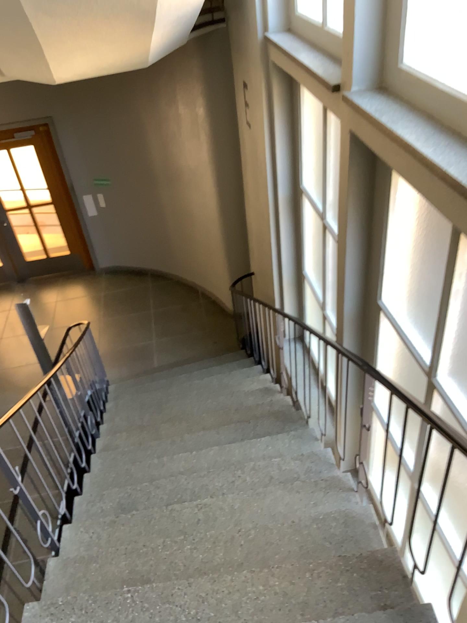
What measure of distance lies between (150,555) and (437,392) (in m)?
1.57

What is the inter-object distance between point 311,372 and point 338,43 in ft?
6.39

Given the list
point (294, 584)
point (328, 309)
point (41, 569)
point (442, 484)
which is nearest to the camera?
point (442, 484)

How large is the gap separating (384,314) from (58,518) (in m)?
2.10

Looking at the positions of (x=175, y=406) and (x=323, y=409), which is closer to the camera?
(x=323, y=409)

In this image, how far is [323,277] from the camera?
13.5 feet

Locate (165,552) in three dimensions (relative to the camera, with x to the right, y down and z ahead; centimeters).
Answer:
(-32, 120, 252)

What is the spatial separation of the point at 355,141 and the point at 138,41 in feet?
7.10

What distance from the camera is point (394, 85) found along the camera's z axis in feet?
7.25

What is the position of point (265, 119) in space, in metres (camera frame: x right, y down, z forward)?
(0.27, -1.50, 4.22)

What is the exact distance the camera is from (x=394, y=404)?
2.19 m

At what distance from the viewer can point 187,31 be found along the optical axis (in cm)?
404

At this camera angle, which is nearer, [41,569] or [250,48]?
[41,569]

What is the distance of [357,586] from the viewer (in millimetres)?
2123

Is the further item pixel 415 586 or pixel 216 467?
pixel 216 467

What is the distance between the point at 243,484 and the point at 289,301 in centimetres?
212

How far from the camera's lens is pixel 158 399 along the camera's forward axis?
196 inches

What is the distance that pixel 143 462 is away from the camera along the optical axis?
3.63m

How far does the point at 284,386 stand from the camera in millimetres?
4578

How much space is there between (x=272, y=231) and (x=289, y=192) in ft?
1.67

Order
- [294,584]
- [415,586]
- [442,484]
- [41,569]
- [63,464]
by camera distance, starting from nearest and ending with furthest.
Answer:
[442,484] → [415,586] → [294,584] → [41,569] → [63,464]

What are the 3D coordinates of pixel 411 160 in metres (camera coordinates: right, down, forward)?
(0.63, -0.51, 1.84)

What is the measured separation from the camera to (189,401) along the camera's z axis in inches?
188
